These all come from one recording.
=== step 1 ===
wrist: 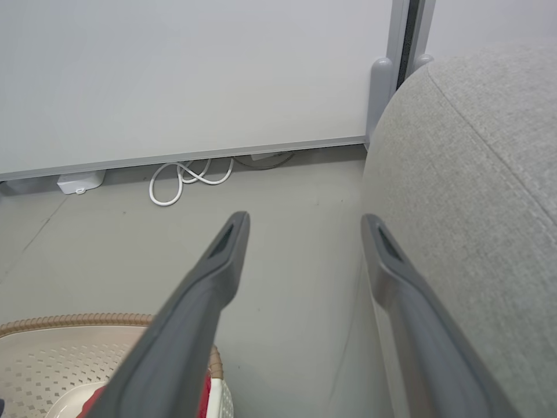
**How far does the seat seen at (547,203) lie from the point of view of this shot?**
The image puts the seat seen at (547,203) at a depth of 10.9 cm.

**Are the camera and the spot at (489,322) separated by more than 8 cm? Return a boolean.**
True

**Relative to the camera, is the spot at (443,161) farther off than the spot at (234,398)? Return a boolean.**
False

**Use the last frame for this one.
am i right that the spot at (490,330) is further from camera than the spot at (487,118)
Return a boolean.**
False

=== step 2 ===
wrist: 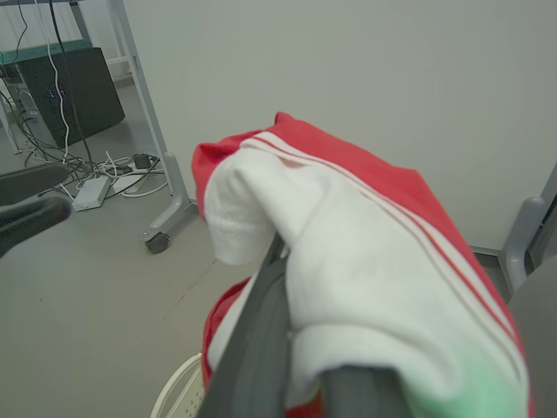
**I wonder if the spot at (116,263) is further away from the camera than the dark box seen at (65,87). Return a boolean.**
False

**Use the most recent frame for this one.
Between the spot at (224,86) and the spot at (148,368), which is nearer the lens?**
Out of the spot at (148,368) and the spot at (224,86), closest to the camera is the spot at (148,368).

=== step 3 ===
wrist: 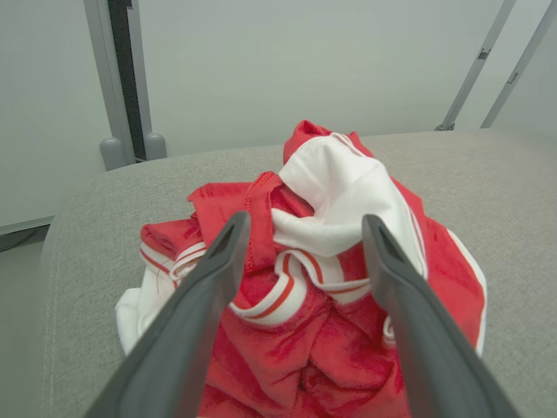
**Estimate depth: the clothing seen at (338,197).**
The distance between the lens and the clothing seen at (338,197) is 14.2 cm.

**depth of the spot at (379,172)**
Measured from the camera, the spot at (379,172) is 14.1 cm away.

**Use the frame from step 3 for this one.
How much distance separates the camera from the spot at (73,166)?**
Measured from the camera, the spot at (73,166) is 58.1 cm away.

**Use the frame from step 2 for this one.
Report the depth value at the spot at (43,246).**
The camera is separated from the spot at (43,246) by 97.1 cm.

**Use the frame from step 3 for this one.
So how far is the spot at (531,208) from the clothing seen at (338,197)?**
The straight-line distance between the spot at (531,208) and the clothing seen at (338,197) is 37.0 cm.

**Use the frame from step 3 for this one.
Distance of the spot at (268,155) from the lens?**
From the lens, the spot at (268,155) is about 40.5 cm away.

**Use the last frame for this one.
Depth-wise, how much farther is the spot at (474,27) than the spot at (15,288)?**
The offset in depth of the spot at (474,27) relative to the spot at (15,288) is 19.7 cm.

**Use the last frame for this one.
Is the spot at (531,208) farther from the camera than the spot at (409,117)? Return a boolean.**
False

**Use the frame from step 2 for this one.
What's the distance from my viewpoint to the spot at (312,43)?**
The z-distance from the camera to the spot at (312,43) is 55.7 cm.

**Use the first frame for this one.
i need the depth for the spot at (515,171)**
The distance between the lens and the spot at (515,171) is 12.6 cm.

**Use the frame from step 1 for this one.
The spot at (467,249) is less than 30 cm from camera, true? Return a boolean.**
True

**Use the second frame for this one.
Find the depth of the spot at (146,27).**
Judging by eye, the spot at (146,27) is 68.0 cm from the camera.

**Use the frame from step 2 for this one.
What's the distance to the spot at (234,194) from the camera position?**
The camera is separated from the spot at (234,194) by 8.9 cm.

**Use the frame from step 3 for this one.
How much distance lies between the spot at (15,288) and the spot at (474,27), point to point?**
The real-world distance between the spot at (15,288) and the spot at (474,27) is approximately 135.3 cm.

